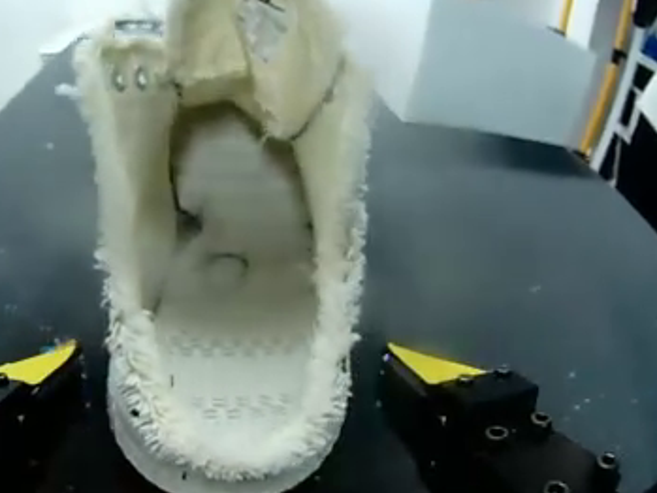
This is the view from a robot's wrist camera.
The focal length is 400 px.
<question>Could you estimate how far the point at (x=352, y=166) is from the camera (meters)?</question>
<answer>roughly 0.117 m</answer>
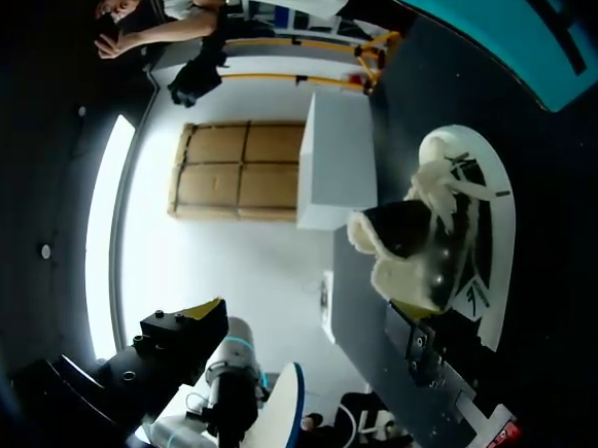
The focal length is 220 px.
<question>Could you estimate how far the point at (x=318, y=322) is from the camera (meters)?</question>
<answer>roughly 1.577 m</answer>
